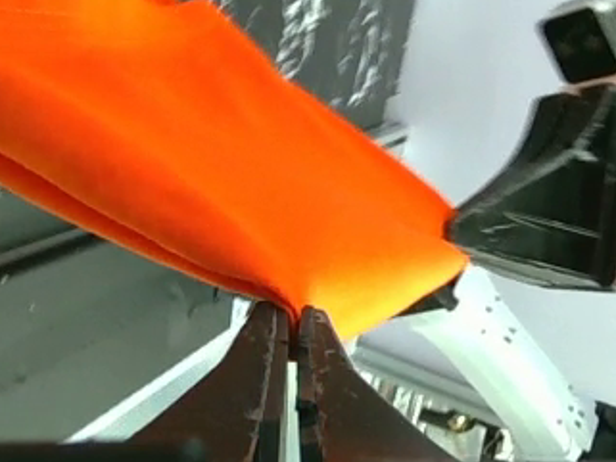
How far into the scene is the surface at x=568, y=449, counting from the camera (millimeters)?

600 mm

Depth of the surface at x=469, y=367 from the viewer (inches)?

22.8 in

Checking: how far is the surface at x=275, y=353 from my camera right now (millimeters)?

110 mm

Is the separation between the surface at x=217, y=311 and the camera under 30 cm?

No

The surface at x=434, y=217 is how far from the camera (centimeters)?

32.8 cm

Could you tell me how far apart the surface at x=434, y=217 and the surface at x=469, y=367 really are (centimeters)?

28.1 cm

